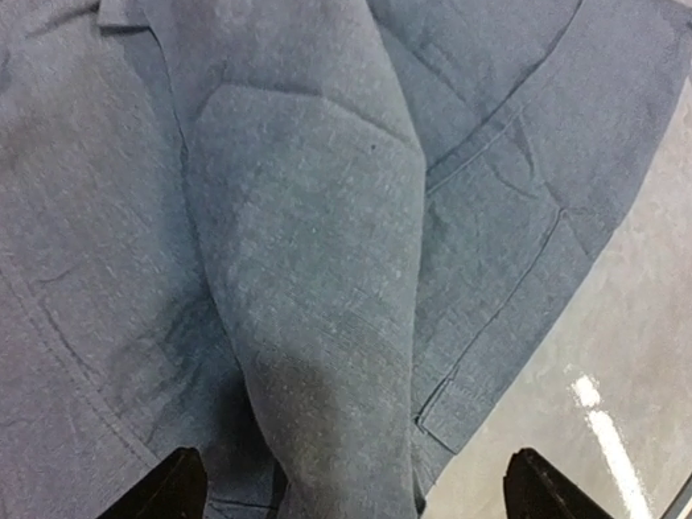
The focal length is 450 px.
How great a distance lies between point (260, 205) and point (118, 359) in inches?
3.03

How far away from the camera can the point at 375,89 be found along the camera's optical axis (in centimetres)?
13.0

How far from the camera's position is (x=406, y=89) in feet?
0.656

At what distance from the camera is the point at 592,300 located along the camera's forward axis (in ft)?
0.706

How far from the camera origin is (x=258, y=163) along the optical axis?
0.130 meters

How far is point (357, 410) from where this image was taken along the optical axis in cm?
11.9

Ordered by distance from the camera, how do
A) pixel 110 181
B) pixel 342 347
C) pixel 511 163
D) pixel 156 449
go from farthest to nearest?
pixel 511 163 → pixel 110 181 → pixel 156 449 → pixel 342 347

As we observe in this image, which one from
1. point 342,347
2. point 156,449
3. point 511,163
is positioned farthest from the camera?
point 511,163

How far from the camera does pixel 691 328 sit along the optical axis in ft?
0.772

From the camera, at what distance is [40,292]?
0.138 meters

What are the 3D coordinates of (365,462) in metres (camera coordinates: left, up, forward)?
(-0.005, -0.056, 0.116)

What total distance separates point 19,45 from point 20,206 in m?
0.089

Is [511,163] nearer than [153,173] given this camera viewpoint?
No

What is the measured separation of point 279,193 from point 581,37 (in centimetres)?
24.9

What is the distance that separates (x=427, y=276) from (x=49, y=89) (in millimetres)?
191

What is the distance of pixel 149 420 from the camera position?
0.470 feet

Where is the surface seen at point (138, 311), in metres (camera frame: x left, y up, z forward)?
(0.075, -0.019, 0.151)

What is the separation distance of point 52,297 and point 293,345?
0.094 m

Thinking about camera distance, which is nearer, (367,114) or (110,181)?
(367,114)

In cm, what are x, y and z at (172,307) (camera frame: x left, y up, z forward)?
(6.4, -1.8, 15.7)

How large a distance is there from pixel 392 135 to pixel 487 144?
0.093 metres

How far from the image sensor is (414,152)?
0.136 m

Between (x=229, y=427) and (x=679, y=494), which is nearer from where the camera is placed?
(x=229, y=427)
